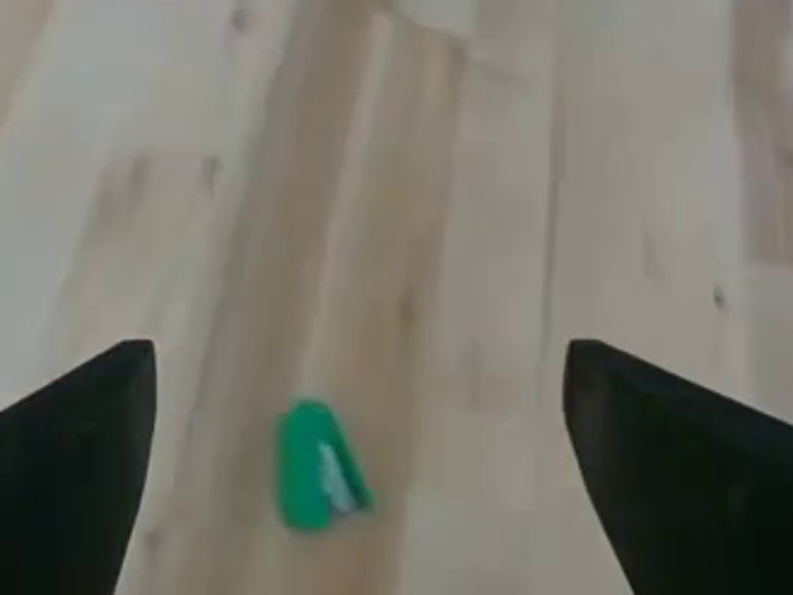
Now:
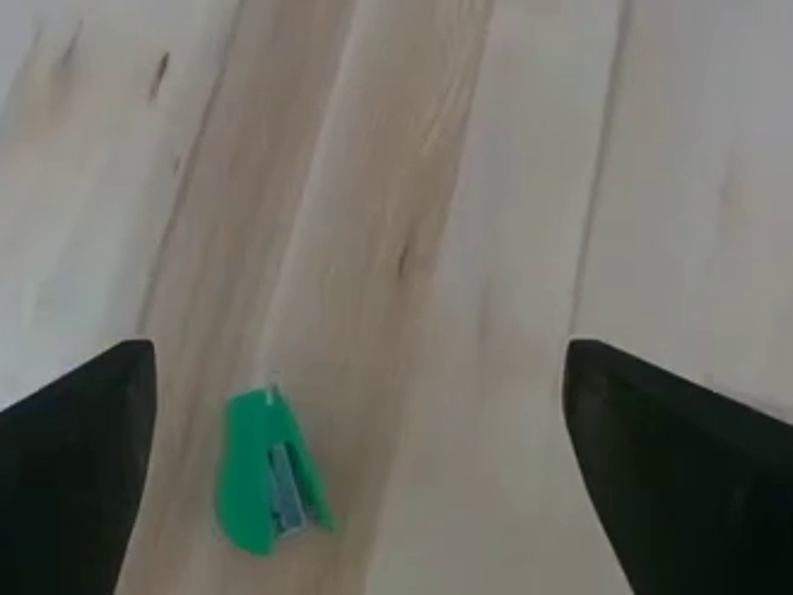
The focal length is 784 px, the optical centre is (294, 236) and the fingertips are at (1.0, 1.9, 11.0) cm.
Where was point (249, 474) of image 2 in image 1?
[304, 470]
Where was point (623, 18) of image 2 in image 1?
[555, 125]
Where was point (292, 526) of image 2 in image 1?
[343, 511]
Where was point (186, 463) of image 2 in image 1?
[253, 463]
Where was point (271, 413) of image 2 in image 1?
[316, 422]
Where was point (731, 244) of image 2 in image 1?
[658, 288]
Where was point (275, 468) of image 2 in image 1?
[324, 465]
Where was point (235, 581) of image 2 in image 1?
[298, 555]
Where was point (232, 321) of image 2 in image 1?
[281, 357]
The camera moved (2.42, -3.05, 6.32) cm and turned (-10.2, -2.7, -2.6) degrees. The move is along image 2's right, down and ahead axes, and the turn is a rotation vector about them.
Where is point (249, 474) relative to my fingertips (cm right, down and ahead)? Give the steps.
Match in image 1: (304, 470)
Lens distortion: small
Corrected for the turn = (304, 470) rotated by (10.2, 2.7, 2.6) degrees = (333, 325)
Parallax in y = 325 − 474 = -149 px
Pixels from centre = 325 − 236 = 89 px
Depth = (focal length × move down − pixels from centre × move ahead) ÷ parallax = (784 × (-3.05) − 89 × 6.32) ÷ (-149) = (-2391.2 − 562.48) ÷ (-149) = -2953.68 ÷ (-149) = 19.8 cm
Right of the camera = (x − centre x) × depth ÷ focal length = (249 − 294) × 19.8 ÷ 784 = -1.1 cm
Down from the camera = (y − centre y) × depth ÷ focal length = (474 − 236) × 19.8 ÷ 784 = 6.0 cm
Offset = (right, down, depth) − fingertips = (-1.1, 6.0, 19.8) − (1.0, 1.9, 11.0) = (-2.1, 4.1, 8.8) cm
Is that point where the fingertips would close? no
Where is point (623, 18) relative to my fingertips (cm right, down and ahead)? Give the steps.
Match in image 1: (555, 125)
Lens distortion: small
Corrected for the turn = (555, 125) rotated by (10.2, 2.7, 2.6) degrees = (617, -12)
Parallax in y = -12 − 18 = -30 px
Pixels from centre = -12 − 236 = -248 px
Depth = (focal length × move down − pixels from centre × move ahead) ÷ parallax = (784 × (-3.05) − (-248) × 6.32) ÷ (-30) = (-2391.2 − (-1567.36)) ÷ (-30) = -823.84 ÷ (-30) = 27.5 cm
Right of the camera = (x − centre x) × depth ÷ focal length = (623 − 294) × 27.5 ÷ 784 = 11.5 cm
Down from the camera = (y − centre y) × depth ÷ focal length = (18 − 236) × 27.5 ÷ 784 = -7.6 cm
Offset = (right, down, depth) − fingertips = (11.5, -7.6, 27.5) − (1.0, 1.9, 11.0) = (10.5, -9.5, 16.5) cm
Is that point where the fingertips would close? no
